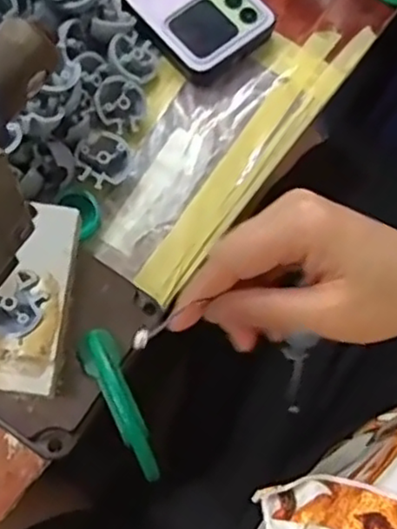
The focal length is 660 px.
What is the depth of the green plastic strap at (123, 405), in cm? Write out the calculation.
Edges: (86, 333), (159, 478)
Real size ~ 9.1 cm
Size in pixels = sqrt((159 - 86)**2 + (478 - 333)**2) = 162 px
Depth = focal length * real size / size in pixels = 660 * 9.1 / 162 = 37.1 cm
